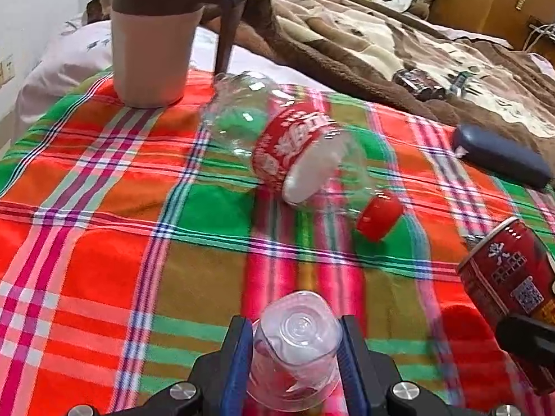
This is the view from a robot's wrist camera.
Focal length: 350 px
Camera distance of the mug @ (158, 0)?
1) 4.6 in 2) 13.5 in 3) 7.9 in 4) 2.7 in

3) 7.9 in

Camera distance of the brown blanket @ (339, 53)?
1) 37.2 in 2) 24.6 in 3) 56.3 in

2) 24.6 in

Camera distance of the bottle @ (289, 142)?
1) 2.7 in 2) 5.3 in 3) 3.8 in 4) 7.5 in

4) 7.5 in

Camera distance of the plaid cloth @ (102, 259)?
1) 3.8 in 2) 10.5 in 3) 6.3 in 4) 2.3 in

3) 6.3 in

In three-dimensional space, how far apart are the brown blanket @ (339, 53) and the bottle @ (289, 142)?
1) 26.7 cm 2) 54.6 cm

2) 54.6 cm

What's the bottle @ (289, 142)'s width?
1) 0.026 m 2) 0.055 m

2) 0.055 m

